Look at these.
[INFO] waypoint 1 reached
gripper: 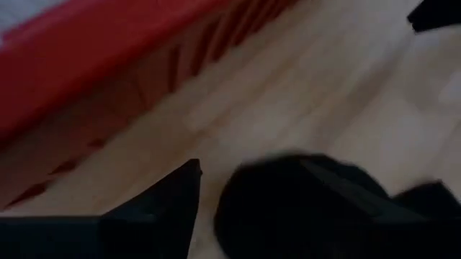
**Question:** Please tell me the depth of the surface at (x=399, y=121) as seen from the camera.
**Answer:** About 11.8 inches

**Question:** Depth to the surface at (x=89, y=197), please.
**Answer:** About 8.7 inches

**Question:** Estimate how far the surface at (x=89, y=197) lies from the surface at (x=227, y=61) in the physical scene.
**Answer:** About 8.0 inches

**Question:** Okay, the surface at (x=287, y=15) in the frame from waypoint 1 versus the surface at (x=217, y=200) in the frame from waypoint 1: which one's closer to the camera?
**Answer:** The surface at (x=217, y=200) in the frame from waypoint 1

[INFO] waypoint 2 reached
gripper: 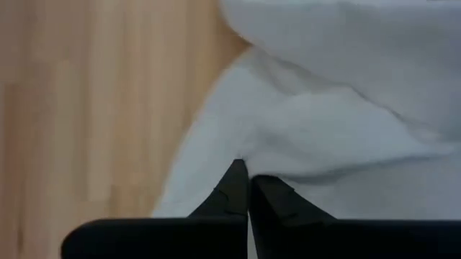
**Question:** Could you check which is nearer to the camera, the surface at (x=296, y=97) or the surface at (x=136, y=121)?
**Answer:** The surface at (x=296, y=97)

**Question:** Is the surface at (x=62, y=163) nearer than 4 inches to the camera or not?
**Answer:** No

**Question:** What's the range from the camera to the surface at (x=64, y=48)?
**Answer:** About 8.3 inches

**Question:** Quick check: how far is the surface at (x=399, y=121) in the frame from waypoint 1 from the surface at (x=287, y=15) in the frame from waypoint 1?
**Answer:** About 7.9 inches

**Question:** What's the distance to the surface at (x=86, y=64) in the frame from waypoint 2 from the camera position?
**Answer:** About 8.0 inches

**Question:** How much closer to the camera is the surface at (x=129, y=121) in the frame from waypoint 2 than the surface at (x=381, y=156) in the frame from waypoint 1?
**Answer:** 3.7 inches

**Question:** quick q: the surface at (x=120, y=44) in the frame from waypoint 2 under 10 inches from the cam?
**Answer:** Yes

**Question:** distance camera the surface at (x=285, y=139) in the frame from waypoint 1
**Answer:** About 10.5 inches

